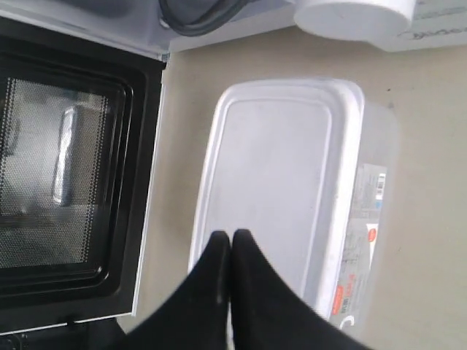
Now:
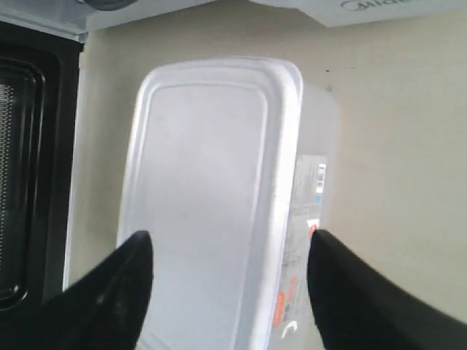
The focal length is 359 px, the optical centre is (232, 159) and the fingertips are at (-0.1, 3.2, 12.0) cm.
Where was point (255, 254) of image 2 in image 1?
[316, 248]
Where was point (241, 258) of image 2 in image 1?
[304, 251]
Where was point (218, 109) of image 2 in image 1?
[287, 122]
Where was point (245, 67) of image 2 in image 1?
[312, 86]
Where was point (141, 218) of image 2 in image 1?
[214, 214]
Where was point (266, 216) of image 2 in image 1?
[328, 215]
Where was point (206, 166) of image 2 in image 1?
[274, 171]
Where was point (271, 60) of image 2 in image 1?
[336, 81]
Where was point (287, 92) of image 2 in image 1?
[350, 108]
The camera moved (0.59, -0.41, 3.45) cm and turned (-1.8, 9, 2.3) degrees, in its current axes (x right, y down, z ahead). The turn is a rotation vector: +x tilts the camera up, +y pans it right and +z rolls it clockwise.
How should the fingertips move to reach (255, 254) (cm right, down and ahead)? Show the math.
Same point in image 1: (316, 248)
Lens distortion: small
With the camera's turn undone = (316, 248) rotated by (1.8, -9, -2.3) degrees = (261, 232)
Parallax in y = 232 - 254 = -22 px
Pixels from centre = 232 - 159 = 73 px
Depth = (focal length * move down - pixels from centre * move ahead) / parallax = (359 * (-0.41) - 73 * 3.45) / (-22) = (-147.19 - 251.85) / (-22) = -399.04 / (-22) = 18.1 cm
Right of the camera = (x - centre x) * depth / focal length = (255 - 232) * 18.1 / 359 = 1.2 cm
Down from the camera = (y - centre y) * depth / focal length = (254 - 159) * 18.1 / 359 = 4.8 cm
Offset = (right, down, depth) - fingertips = (1.2, 4.8, 18.1) - (-0.1, 3.2, 12.0) = (1.3, 1.6, 6.1) cm
Between the fingers? no
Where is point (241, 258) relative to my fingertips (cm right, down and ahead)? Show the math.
Same point in image 1: (304, 251)
Lens distortion: small
With the camera's turn undone = (304, 251) rotated by (1.8, -9, -2.3) degrees = (250, 236)
Parallax in y = 236 - 258 = -22 px
Pixels from centre = 236 - 159 = 77 px
Depth = (focal length * move down - pixels from centre * move ahead) / parallax = (359 * (-0.41) - 77 * 3.45) / (-22) = (-147.19 - 265.65) / (-22) = -412.84 / (-22) = 18.8 cm
Right of the camera = (x - centre x) * depth / focal length = (241 - 232) * 18.8 / 359 = 0.5 cm
Down from the camera = (y - centre y) * depth / focal length = (258 - 159) * 18.8 / 359 = 5.2 cm
Offset = (right, down, depth) - fingertips = (0.5, 5.2, 18.8) - (-0.1, 3.2, 12.0) = (0.6, 2.0, 6.8) cm
Between the fingers? no
